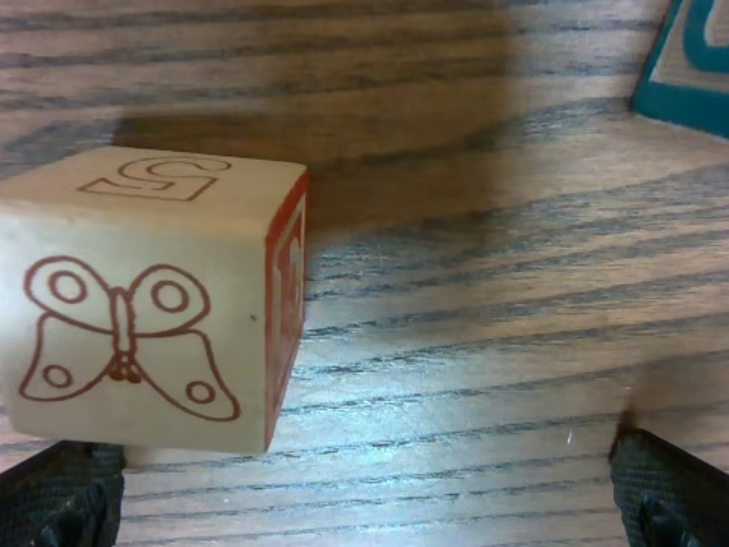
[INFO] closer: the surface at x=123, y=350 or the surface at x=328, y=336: The surface at x=123, y=350.
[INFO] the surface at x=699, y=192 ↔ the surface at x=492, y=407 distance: 50 millimeters.
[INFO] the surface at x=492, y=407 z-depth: 92 millimeters.
